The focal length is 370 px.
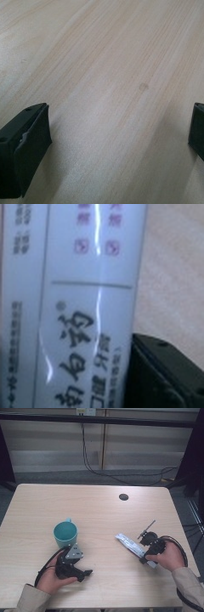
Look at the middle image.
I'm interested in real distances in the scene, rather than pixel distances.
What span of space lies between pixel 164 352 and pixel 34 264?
0.115ft

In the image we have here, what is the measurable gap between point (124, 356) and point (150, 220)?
4.9cm

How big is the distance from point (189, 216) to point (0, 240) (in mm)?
53

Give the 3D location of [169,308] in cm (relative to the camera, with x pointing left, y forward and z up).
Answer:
(-1.9, 11.3, -0.1)

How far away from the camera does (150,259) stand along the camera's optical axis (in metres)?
0.112

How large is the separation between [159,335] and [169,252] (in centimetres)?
2.4

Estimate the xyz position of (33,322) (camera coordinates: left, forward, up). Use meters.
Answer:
(0.016, 0.084, -0.004)

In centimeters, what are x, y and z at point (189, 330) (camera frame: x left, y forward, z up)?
(-2.4, 11.4, -0.8)

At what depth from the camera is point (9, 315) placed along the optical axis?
0.287 ft

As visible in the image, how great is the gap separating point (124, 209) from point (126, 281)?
0.052 ft

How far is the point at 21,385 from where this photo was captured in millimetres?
85

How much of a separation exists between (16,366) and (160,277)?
0.167 ft

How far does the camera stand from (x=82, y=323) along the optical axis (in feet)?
0.272

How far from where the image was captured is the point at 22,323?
85 mm

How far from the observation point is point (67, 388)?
83 mm

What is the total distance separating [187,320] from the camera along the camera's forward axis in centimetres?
11.4

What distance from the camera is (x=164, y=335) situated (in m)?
0.113

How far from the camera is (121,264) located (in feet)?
0.283
